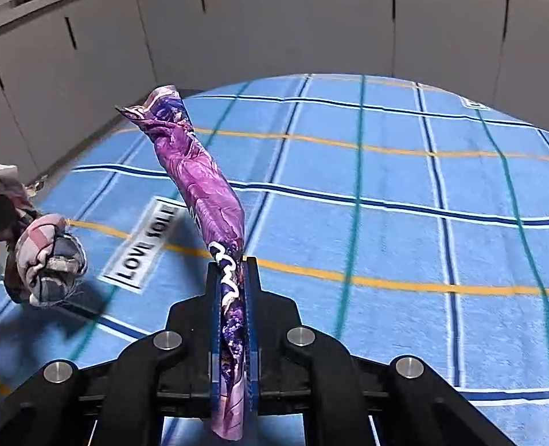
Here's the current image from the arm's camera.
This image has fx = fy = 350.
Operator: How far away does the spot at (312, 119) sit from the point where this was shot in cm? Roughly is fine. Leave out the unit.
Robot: 38
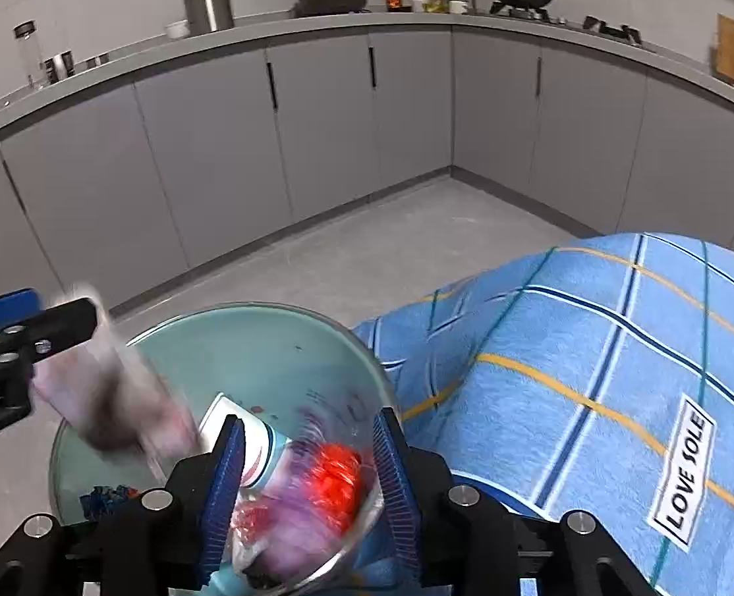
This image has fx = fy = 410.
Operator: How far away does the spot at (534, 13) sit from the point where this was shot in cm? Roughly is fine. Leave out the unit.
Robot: 125
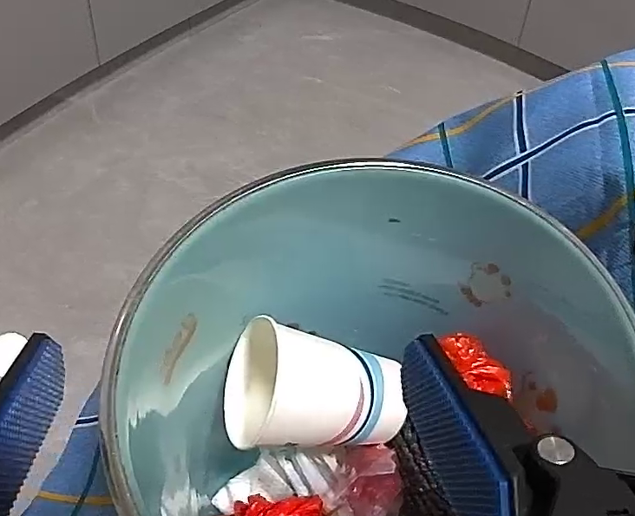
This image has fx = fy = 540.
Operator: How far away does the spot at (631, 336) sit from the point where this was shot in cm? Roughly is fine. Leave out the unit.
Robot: 20
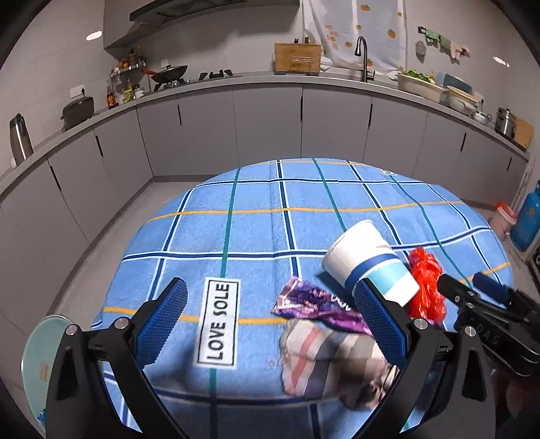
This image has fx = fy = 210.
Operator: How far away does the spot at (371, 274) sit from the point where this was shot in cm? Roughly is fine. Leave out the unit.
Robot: 16
